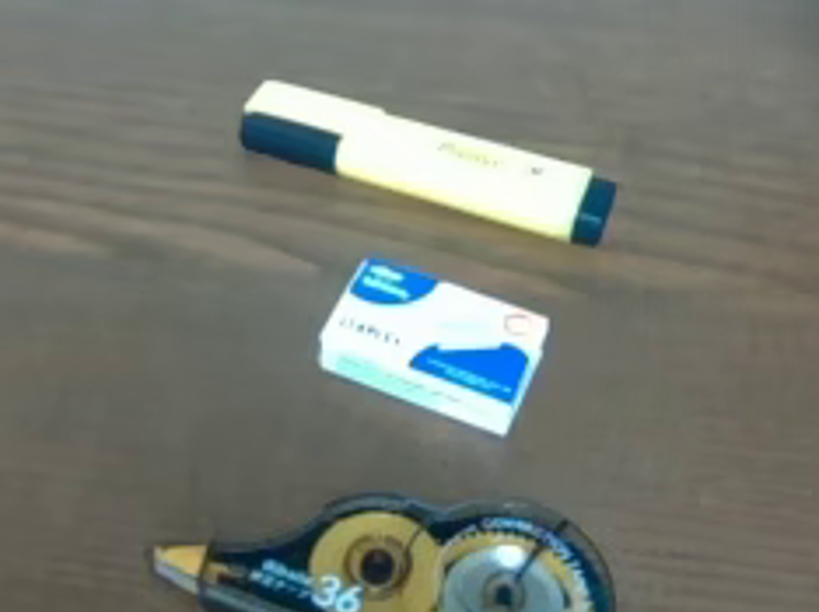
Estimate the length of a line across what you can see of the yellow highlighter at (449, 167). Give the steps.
True size ~ 11.4 cm
Edges: (248, 109), (607, 214)
Size in pixels = sqrt((607 - 248)**2 + (214 - 109)**2) = 374 px
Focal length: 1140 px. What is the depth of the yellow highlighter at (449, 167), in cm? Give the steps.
Distance from the camera = focal length * true size / size in pixels = 1140 * 11.4 / 374 = 34.7 cm
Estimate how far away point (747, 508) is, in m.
0.27
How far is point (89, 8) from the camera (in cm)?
42.0
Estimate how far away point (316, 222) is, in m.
0.34
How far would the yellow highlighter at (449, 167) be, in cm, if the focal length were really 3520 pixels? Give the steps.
Distance from the camera = focal length * true size / size in pixels = 3520 * 11.4 / 374 = 107.3 cm
